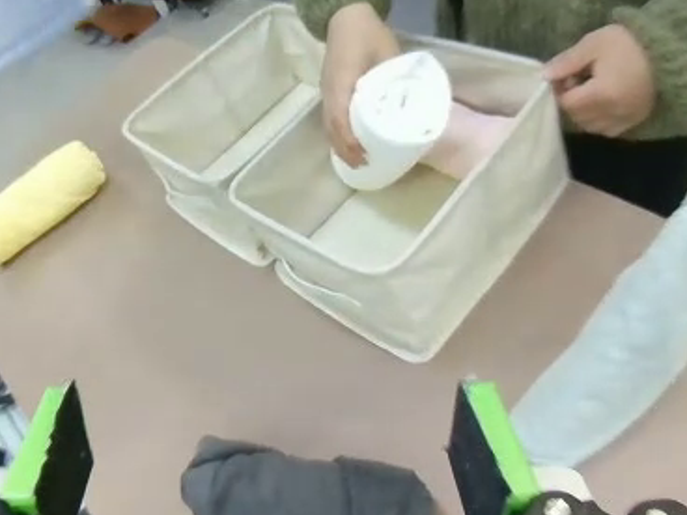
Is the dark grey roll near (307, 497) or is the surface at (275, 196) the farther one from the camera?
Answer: The surface at (275, 196)
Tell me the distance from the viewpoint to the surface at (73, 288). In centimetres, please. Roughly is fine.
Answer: 84cm
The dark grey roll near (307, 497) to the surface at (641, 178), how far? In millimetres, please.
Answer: 547mm
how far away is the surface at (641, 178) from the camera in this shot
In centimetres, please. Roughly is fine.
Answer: 77cm
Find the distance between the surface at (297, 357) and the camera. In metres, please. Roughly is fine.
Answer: 0.68m
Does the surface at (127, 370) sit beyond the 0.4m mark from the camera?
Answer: Yes
